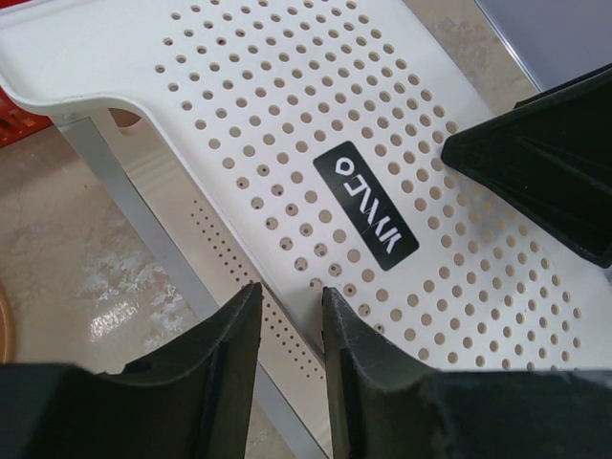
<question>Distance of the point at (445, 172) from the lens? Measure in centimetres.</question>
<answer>17.7 centimeters</answer>
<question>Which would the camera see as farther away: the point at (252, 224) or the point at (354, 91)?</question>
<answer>the point at (354, 91)</answer>
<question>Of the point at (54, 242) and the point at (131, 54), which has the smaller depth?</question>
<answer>the point at (131, 54)</answer>
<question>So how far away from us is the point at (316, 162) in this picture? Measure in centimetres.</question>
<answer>16.1 centimeters</answer>
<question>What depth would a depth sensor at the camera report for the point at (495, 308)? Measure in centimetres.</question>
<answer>17.0 centimeters</answer>
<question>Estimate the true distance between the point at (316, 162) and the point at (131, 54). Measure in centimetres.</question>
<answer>8.9 centimeters</answer>
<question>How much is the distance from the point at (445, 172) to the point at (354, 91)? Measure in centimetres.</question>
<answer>5.8 centimeters</answer>
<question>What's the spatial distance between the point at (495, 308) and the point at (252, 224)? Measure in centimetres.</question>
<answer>11.6 centimeters</answer>
